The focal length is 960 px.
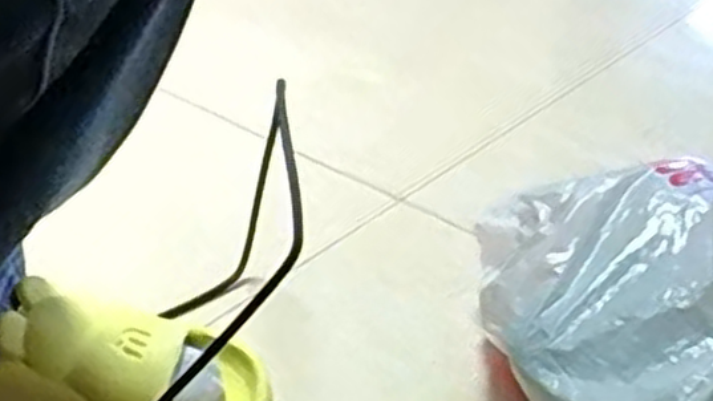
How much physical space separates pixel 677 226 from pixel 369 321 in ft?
0.639

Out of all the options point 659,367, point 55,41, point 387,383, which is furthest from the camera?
point 387,383

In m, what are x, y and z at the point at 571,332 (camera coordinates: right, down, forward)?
(0.097, 0.060, 0.425)

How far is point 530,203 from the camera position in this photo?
0.499 m

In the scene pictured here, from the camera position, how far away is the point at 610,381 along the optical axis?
1.308 ft

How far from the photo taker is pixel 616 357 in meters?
0.407

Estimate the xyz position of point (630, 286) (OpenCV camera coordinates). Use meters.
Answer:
(0.125, 0.039, 0.432)

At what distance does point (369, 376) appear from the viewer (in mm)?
525

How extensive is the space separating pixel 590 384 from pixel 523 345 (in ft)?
0.136

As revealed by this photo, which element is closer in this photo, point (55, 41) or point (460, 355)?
point (55, 41)

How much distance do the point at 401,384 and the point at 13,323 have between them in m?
0.203

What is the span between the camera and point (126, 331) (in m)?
0.472

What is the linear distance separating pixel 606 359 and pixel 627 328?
0.057 ft

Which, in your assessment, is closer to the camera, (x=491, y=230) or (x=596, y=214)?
(x=596, y=214)

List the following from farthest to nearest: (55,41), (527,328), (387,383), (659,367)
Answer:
1. (387,383)
2. (527,328)
3. (659,367)
4. (55,41)

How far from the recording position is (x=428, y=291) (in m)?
0.587

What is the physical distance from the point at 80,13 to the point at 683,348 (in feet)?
0.891

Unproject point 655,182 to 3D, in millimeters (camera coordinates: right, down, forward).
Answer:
(149, -9, 475)

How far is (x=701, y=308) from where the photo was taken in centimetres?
40.7

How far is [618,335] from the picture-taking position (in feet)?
1.359

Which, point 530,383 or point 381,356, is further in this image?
point 381,356

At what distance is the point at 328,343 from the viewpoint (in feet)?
1.814

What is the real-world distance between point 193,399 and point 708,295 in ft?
0.814
